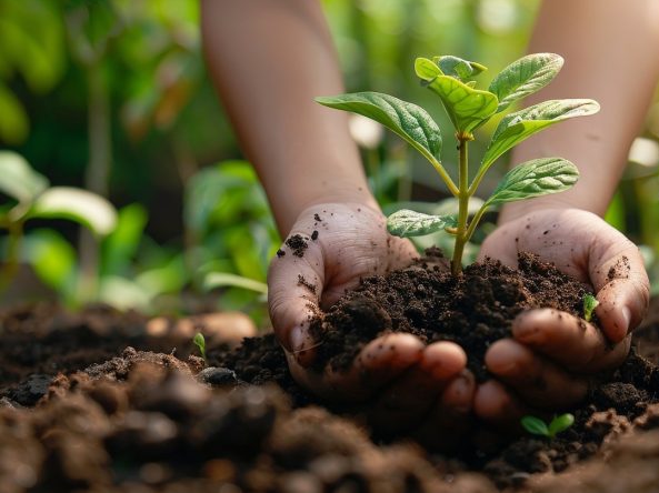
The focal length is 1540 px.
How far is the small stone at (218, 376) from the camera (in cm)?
77.0
